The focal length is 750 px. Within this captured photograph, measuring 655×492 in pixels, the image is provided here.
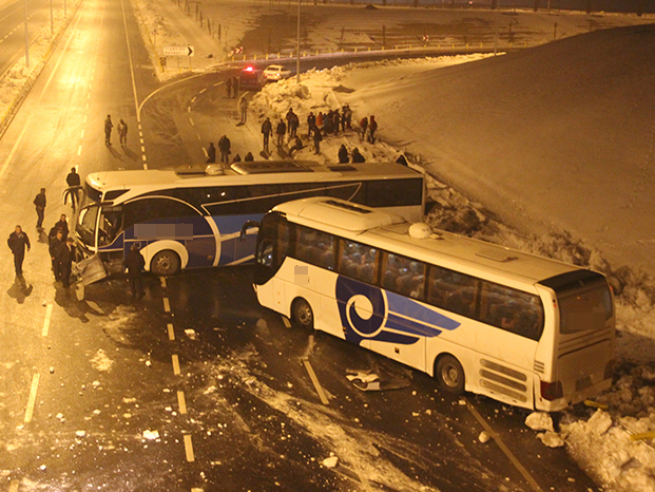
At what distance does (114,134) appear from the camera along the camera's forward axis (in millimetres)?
36680

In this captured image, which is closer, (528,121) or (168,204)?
(168,204)

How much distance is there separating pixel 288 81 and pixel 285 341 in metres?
33.8

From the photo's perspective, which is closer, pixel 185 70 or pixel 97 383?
pixel 97 383

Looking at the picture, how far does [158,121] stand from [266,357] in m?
27.4

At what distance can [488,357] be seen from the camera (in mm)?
12999

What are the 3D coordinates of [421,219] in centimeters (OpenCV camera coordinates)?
(279, -80, 2218)

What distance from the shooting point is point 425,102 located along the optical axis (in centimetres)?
3841

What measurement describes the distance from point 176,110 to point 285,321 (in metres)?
28.6

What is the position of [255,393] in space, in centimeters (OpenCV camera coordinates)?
(-130, 267, 1359)

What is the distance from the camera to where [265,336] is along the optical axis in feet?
53.3

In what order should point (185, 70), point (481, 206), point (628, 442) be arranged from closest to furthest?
1. point (628, 442)
2. point (481, 206)
3. point (185, 70)

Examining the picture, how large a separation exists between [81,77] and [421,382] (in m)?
43.6

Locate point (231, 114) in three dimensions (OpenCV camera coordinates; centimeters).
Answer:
(-544, -745, 4225)

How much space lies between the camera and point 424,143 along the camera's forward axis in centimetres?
3281

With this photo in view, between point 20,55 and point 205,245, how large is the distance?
156ft

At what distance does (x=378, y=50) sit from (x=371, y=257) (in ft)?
210

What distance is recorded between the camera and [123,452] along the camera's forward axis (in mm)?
11503

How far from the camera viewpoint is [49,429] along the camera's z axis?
12.1 meters

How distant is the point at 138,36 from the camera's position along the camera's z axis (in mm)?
74734

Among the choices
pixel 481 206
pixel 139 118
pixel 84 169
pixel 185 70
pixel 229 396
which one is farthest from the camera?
pixel 185 70

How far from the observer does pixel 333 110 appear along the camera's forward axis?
37.7 meters

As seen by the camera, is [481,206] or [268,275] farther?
[481,206]
